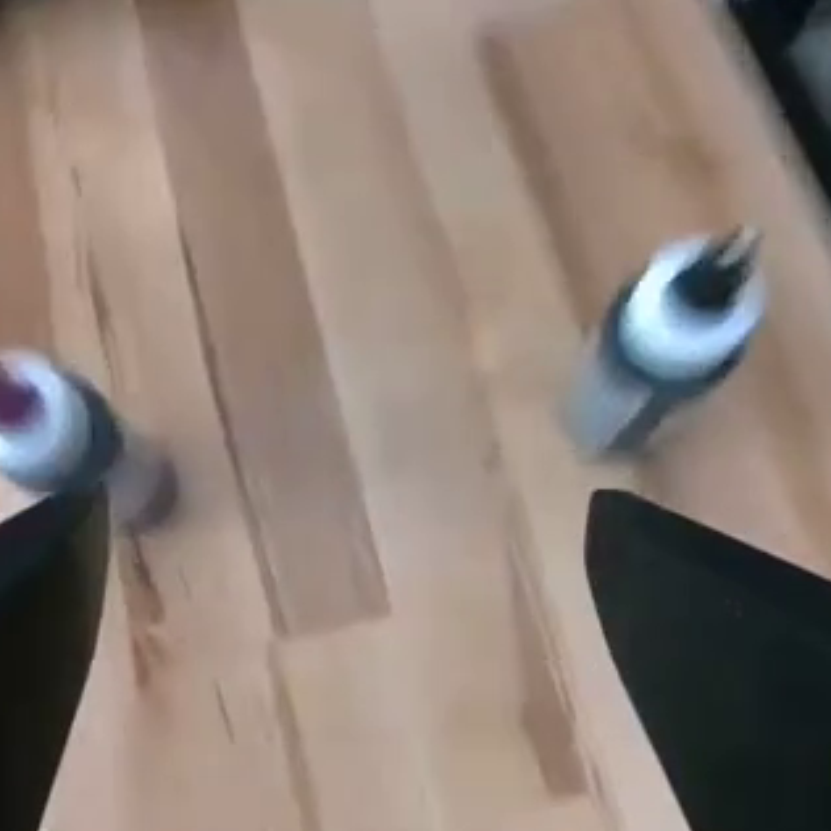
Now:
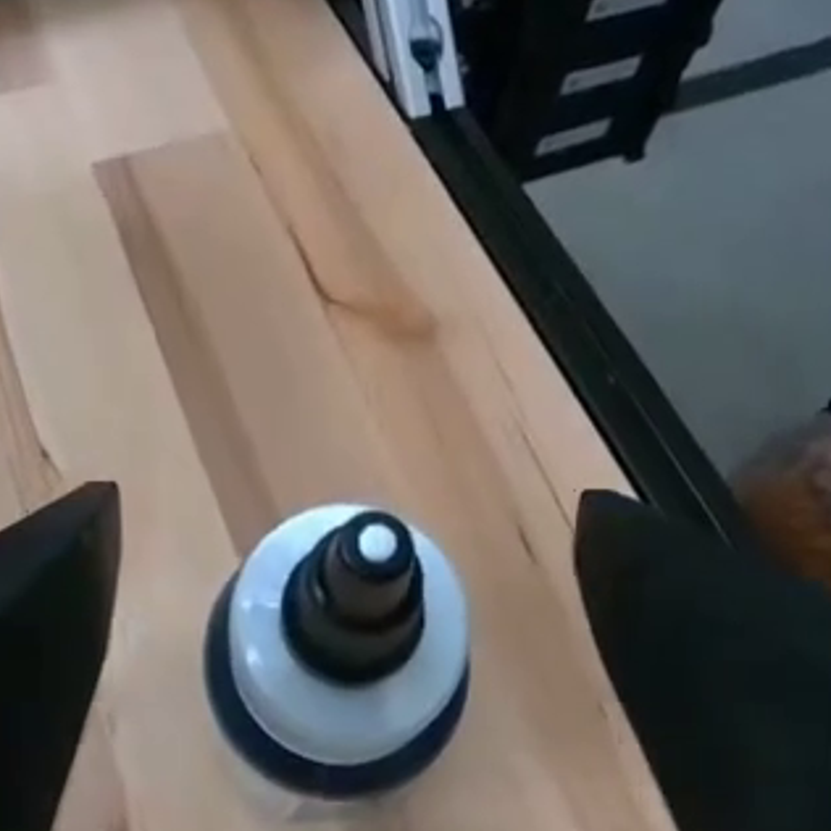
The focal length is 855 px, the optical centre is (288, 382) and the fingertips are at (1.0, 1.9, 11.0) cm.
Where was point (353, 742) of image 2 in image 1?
[684, 367]
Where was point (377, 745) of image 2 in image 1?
[691, 368]
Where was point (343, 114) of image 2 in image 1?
out of view
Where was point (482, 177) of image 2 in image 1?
[755, 46]
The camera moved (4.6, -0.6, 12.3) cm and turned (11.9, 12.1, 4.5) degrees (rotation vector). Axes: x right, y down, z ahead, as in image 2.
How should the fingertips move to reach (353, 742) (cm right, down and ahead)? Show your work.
Match in image 1: (684, 367)
Lens distortion: small
With the camera's turn undone = (684, 367) rotated by (-11.9, -12.1, -4.5) degrees = (490, 519)
Parallax in y = 519 - 742 = -223 px
Pixels from centre = 519 - 382 = 137 px
Depth = (focal length * move down - pixels from centre * move ahead) / parallax = (855 * (-0.6) - 137 * 12.3) / (-223) = (-513 - 1685.1) / (-223) = -2198.1 / (-223) = 9.9 cm
Right of the camera = (x - centre x) * depth / focal length = (353 - 288) * 9.9 / 855 = 0.8 cm
Down from the camera = (y - centre y) * depth / focal length = (742 - 382) * 9.9 / 855 = 4.2 cm
From the fingertips = (right, down, depth) - fingertips = (0.8, 4.2, 9.9) - (1.0, 1.9, 11.0) = (-0.2, 2.3, -1.1) cm
Between the fingers? maybe
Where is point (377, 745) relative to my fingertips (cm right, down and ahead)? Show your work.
Match in image 1: (691, 368)
Lens distortion: small
With the camera's turn undone = (691, 368) rotated by (-11.9, -12.1, -4.5) degrees = (496, 519)
Parallax in y = 519 - 745 = -226 px
Pixels from centre = 519 - 382 = 137 px
Depth = (focal length * move down - pixels from centre * move ahead) / parallax = (855 * (-0.6) - 137 * 12.3) / (-226) = (-513 - 1685.1) / (-226) = -2198.1 / (-226) = 9.7 cm
Right of the camera = (x - centre x) * depth / focal length = (377 - 288) * 9.7 / 855 = 1.0 cm
Down from the camera = (y - centre y) * depth / focal length = (745 - 382) * 9.7 / 855 = 4.1 cm
From the fingertips = (right, down, depth) - fingertips = (1.0, 4.1, 9.7) - (1.0, 1.9, 11.0) = (0.0, 2.2, -1.3) cm
Between the fingers? maybe
